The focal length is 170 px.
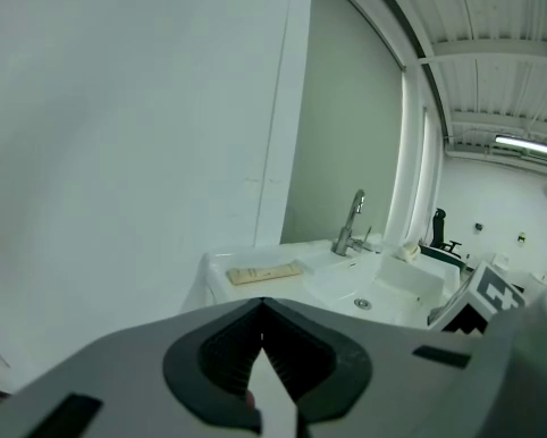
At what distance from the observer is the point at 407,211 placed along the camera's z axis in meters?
1.48

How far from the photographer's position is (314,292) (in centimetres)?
47.9

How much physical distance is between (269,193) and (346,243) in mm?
370

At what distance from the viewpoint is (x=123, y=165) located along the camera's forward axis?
25.9 centimetres

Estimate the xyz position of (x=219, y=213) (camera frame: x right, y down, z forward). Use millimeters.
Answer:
(-131, -12, 402)

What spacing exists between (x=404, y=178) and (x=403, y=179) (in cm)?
1.6

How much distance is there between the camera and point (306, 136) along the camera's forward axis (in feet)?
2.44

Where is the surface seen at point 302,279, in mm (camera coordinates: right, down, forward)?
(80, 167, 454)

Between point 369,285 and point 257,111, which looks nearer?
point 257,111

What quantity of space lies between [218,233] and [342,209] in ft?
2.81

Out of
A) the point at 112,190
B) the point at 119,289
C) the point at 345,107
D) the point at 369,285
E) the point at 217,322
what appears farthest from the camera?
the point at 345,107

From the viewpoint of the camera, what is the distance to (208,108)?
0.32 m

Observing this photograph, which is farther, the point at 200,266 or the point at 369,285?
the point at 369,285

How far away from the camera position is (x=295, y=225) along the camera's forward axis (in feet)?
2.76

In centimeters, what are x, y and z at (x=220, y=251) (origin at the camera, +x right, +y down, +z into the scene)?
(-13.3, 8.3, 41.8)

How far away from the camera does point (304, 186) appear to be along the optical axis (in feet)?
2.66

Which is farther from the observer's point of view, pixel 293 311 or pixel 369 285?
pixel 369 285

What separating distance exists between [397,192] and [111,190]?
2.04 metres

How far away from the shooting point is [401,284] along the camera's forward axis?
66.5 centimetres

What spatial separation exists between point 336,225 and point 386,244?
31.6 cm

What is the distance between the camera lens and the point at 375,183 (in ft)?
4.07

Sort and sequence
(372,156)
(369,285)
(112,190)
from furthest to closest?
(372,156) → (369,285) → (112,190)

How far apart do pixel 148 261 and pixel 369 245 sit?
839mm
